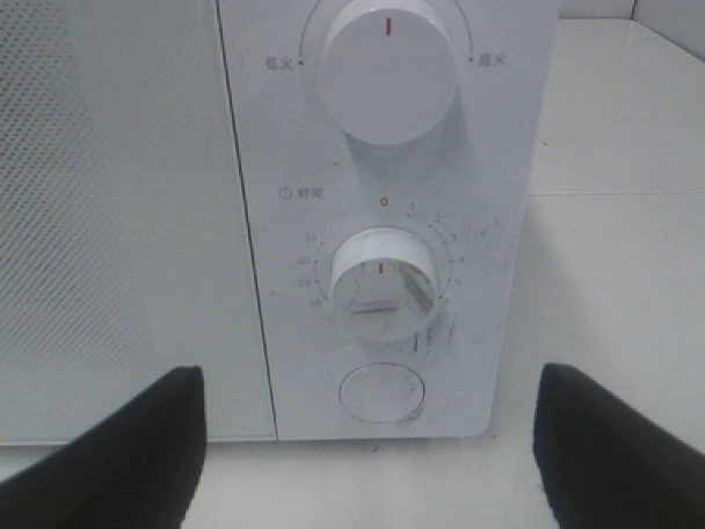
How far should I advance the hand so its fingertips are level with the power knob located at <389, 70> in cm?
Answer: 6 cm
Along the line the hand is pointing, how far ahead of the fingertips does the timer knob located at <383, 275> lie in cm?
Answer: 7 cm
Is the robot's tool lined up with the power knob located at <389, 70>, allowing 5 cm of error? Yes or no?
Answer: No
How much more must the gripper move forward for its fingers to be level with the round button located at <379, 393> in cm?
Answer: 10 cm
